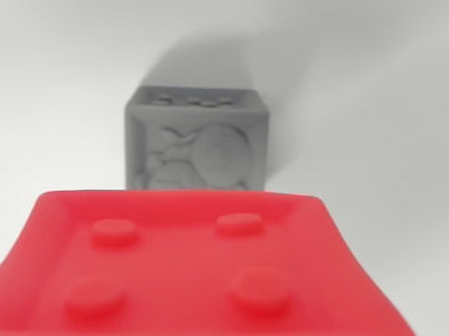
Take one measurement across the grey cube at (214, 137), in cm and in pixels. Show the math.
Real size ~ 5.2 cm
Opposite edges: (126, 137), (266, 137)
Size in the image = 266 - 126 = 140 px
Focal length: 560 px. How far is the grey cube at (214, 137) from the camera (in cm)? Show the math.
Depth = focal length * real size / size in the image = 560 * 5.2 / 140 = 20.8 cm
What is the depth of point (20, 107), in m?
0.26
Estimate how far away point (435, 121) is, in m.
0.26
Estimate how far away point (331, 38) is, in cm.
24.8
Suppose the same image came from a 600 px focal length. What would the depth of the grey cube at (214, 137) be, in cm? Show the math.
Depth = focal length * real size / size in the image = 600 * 5.2 / 140 = 22.3 cm
